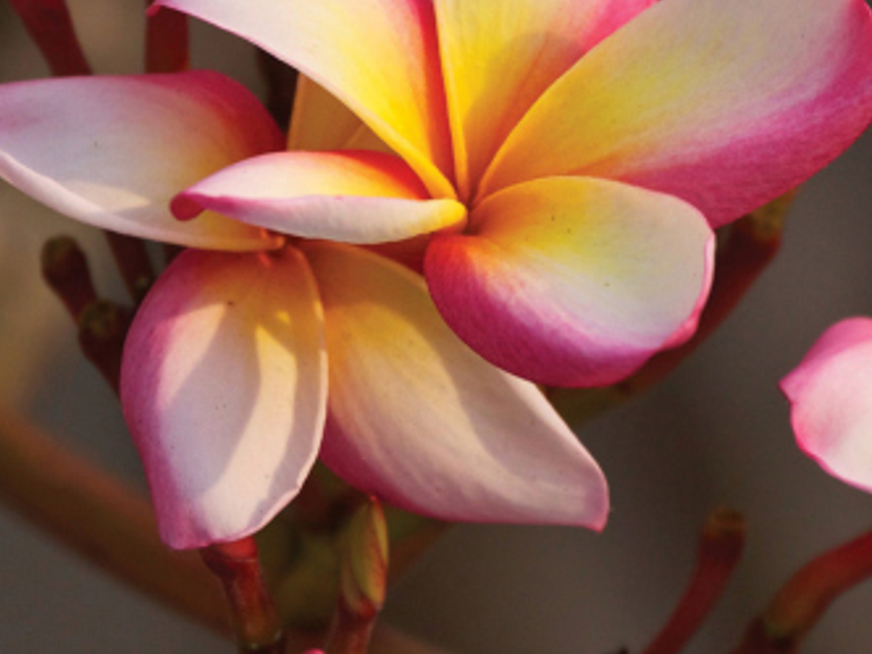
Depth reading at the flower petal near <715, 93>? Answer in mm. Reply in plain English.
=> Looks like 200 millimeters.
Let me check the distance from the flower petal near <715, 93> to the plumeria blossom facing camera near <537, 101>. Answer in mm. Reply in plain English.
=> Close to 18 millimeters.
